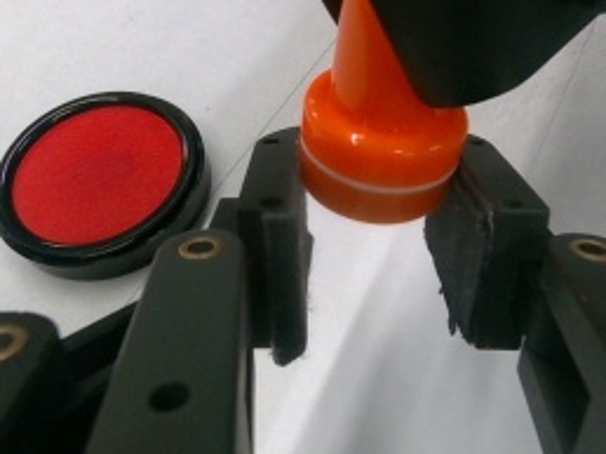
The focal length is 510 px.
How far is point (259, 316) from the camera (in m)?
0.079
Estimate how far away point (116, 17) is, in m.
0.226
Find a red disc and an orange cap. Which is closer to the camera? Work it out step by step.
Red disc: pixel (99, 168), depth: about 16.7 cm
Orange cap: pixel (379, 149), depth: about 7.6 cm
Compare the depths: 7.6 < 16.7
Closer: orange cap
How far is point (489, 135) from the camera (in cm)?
18.6
